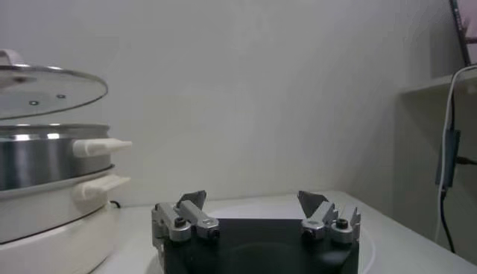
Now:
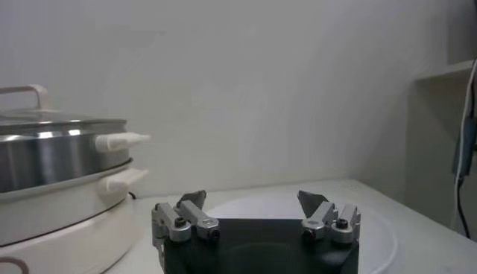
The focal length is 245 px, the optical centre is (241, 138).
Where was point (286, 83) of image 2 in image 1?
[274, 94]
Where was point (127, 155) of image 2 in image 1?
[108, 161]
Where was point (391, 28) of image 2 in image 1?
[376, 43]
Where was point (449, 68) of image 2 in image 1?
[431, 82]
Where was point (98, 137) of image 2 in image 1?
[75, 141]
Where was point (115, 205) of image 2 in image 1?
[92, 212]
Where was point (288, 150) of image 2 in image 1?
[275, 160]
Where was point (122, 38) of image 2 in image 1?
[113, 46]
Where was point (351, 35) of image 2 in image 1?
[338, 48]
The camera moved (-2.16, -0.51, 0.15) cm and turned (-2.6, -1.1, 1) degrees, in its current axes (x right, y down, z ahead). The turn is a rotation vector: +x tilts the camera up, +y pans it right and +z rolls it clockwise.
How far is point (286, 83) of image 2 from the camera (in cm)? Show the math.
Same point in image 1: (274, 94)
Lens distortion: small
Corrected for the turn = (274, 94) rotated by (2.6, 1.1, -1) degrees = (278, 82)
Disparity in x = 278 - 286 = -8 px, too small to triangulate
Depth by eye ≈ 68.9 cm
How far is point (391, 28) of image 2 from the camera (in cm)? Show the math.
Same point in image 1: (376, 43)
Lens distortion: small
Corrected for the turn = (376, 43) rotated by (2.6, 1.1, -1) degrees = (383, 26)
Disparity in x = 383 - 391 = -8 px, too small to triangulate
Depth by eye ≈ 68.2 cm
